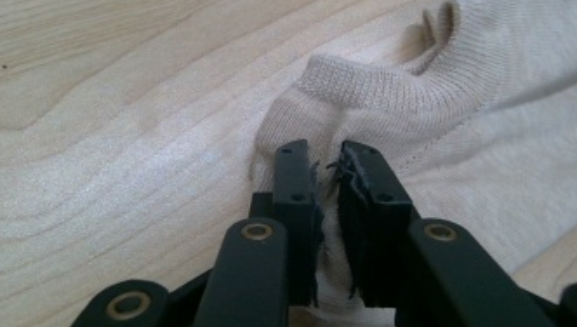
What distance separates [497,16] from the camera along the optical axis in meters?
0.11

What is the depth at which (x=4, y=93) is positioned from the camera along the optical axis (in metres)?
0.10

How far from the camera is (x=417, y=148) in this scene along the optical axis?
10.3 cm

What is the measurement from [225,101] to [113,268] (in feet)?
0.18

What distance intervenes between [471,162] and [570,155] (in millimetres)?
35

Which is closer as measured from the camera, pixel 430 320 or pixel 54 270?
pixel 430 320

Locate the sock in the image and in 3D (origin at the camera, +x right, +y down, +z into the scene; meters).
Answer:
[405, 108], at (0.031, -0.014, 0.099)

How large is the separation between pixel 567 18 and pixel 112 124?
142 millimetres

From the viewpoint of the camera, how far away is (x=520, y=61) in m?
0.11

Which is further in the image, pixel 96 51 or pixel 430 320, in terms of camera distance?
pixel 96 51

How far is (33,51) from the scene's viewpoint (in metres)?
0.11

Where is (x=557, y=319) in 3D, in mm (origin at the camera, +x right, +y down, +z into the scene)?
(43, 25, 59)

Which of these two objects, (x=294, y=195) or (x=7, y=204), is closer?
(x=294, y=195)

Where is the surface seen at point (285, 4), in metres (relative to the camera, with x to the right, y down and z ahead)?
(-0.001, -0.053, 0.127)

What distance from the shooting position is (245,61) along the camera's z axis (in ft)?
0.39

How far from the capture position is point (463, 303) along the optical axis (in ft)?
0.18

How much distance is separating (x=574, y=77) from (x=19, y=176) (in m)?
0.17

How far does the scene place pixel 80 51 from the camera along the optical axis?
11.1 cm
